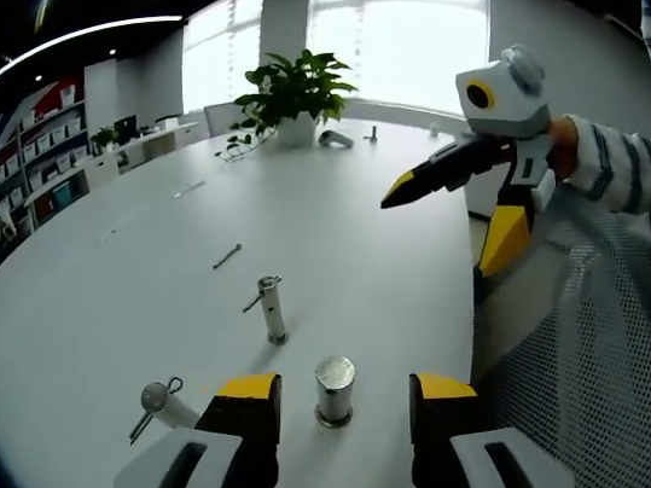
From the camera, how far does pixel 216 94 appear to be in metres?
3.007

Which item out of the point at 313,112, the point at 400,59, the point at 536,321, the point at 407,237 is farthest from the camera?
the point at 400,59

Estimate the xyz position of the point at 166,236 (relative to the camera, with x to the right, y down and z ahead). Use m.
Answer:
(-0.254, -0.017, 0.348)

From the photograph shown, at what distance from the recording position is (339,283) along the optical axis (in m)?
0.265

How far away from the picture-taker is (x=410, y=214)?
1.332ft

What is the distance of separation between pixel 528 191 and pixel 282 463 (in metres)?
0.235

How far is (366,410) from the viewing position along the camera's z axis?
0.150 meters

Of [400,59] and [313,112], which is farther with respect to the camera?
[400,59]

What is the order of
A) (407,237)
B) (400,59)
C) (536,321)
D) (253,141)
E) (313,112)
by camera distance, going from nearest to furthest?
(536,321), (407,237), (313,112), (253,141), (400,59)

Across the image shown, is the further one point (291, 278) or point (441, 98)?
point (441, 98)

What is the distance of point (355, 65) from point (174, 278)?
2.581 metres

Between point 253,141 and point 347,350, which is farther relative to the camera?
point 253,141

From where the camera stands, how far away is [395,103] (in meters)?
2.093

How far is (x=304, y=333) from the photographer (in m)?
0.209

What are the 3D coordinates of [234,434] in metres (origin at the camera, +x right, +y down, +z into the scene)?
(-0.029, 0.058, 0.059)

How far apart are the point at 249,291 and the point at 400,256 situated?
18.3 centimetres

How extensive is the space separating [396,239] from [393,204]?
9.6cm

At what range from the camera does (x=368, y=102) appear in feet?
7.134

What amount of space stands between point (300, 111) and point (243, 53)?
2.913m

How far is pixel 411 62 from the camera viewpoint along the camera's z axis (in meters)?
1.815

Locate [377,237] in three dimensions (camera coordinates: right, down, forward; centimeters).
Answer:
(7.1, -0.9, 34.4)

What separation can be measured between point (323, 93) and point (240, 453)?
93.0 centimetres

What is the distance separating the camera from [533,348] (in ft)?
0.538
